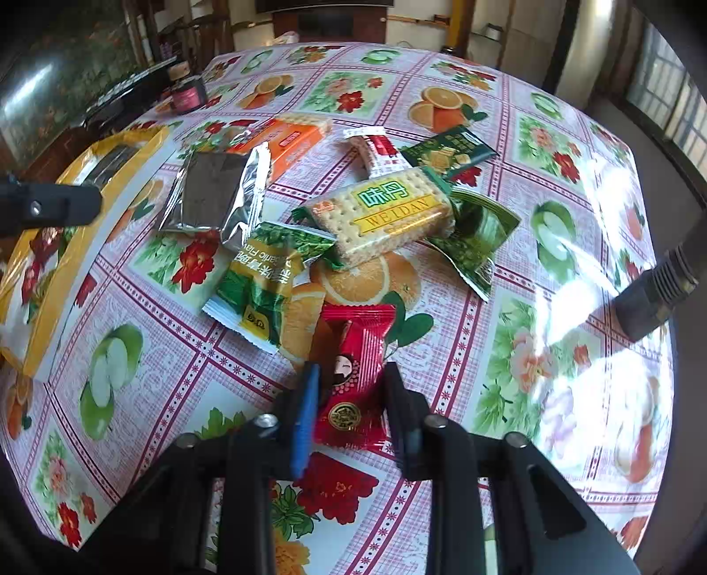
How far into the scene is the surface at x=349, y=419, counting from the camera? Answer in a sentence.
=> Measured from the camera, the surface at x=349, y=419 is 102 millimeters away.
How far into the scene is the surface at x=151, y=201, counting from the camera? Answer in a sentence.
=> Measured from the camera, the surface at x=151, y=201 is 191 millimeters away.
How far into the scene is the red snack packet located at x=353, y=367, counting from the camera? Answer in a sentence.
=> Measured from the camera, the red snack packet located at x=353, y=367 is 111 millimeters away.
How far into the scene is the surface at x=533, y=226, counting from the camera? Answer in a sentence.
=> Measured from the camera, the surface at x=533, y=226 is 173 millimeters away.
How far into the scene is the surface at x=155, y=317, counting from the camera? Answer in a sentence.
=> Measured from the camera, the surface at x=155, y=317 is 138 millimeters away.
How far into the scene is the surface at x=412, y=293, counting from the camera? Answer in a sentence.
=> Measured from the camera, the surface at x=412, y=293 is 146 millimeters away.
